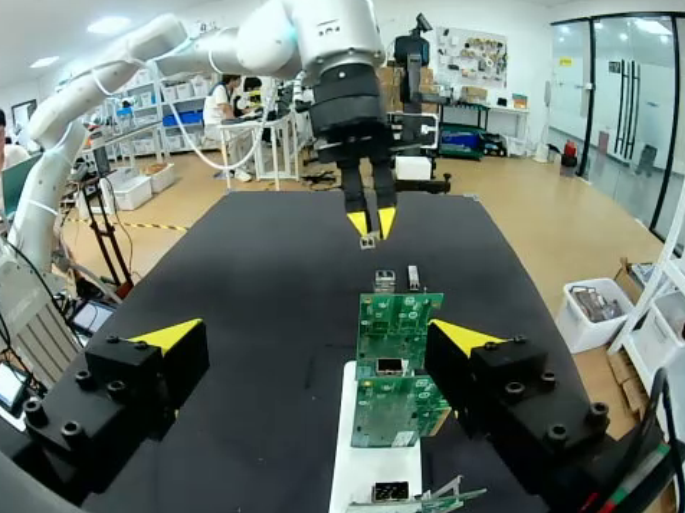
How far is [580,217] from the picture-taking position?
7.071ft

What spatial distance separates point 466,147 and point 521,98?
1316 millimetres

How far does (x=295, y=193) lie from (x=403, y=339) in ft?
1.946

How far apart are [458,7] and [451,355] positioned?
461.5 centimetres

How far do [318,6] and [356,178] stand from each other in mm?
200

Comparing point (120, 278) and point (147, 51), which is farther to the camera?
point (120, 278)

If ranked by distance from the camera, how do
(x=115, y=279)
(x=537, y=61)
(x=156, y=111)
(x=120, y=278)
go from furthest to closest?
(x=156, y=111) → (x=537, y=61) → (x=120, y=278) → (x=115, y=279)

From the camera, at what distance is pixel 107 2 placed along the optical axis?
181.9 cm

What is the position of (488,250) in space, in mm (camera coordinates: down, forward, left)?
(-4, 534, -279)

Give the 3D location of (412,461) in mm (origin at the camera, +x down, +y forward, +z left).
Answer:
(198, 234, -68)

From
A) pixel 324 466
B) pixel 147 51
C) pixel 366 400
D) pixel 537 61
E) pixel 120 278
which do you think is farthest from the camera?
pixel 537 61

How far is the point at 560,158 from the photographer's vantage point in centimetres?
340.1

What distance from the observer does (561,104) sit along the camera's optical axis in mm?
3145

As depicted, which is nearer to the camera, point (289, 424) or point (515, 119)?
point (289, 424)

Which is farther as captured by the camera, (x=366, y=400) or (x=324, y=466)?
(x=324, y=466)

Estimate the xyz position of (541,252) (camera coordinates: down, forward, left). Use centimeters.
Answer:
(1.6, 178.3, -138.3)

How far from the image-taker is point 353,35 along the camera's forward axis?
0.246 metres

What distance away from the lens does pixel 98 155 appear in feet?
3.444

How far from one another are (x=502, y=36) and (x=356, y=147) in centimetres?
454.4

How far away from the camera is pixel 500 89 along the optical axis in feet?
11.217

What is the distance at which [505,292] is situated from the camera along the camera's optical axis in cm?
43.5

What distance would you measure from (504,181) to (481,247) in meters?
2.832

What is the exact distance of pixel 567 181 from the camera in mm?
2911
